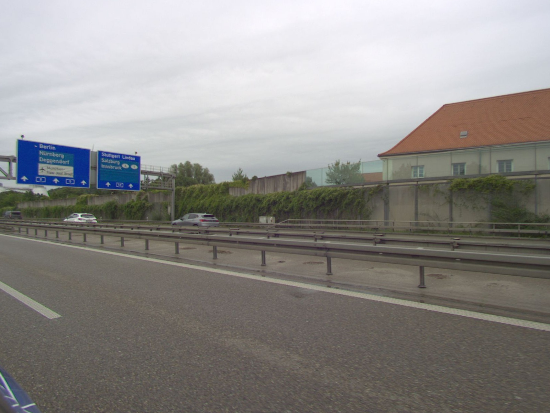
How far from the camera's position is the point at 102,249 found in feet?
43.2

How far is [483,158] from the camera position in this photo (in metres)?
27.8

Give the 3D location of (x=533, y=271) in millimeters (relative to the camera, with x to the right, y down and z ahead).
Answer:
(3688, 905, 4934)

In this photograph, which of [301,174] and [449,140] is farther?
[301,174]

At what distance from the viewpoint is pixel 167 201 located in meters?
66.5

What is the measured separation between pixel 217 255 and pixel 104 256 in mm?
3790

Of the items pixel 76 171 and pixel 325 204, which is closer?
pixel 325 204

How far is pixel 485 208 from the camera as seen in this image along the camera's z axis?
23.7 m

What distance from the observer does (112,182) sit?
174 ft

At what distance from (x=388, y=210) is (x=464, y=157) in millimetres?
7620

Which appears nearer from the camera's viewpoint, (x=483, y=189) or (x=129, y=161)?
(x=483, y=189)

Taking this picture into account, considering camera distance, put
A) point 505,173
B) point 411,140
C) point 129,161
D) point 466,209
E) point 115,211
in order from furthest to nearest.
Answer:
point 115,211
point 129,161
point 411,140
point 466,209
point 505,173

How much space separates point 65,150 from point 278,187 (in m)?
31.5

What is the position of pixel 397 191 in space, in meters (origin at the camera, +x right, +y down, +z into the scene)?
(10.03, -1.21, 28.24)

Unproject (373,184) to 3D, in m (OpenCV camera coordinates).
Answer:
(8.59, -1.88, 30.03)

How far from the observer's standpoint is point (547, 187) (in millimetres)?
21716

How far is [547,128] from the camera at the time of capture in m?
26.5

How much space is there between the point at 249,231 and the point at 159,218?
57.0 metres

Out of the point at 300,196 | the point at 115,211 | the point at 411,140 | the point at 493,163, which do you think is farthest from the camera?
the point at 115,211

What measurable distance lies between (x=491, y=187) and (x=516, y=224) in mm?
2784

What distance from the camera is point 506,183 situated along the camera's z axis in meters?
22.6

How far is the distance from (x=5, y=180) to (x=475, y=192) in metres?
52.1

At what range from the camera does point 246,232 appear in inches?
502
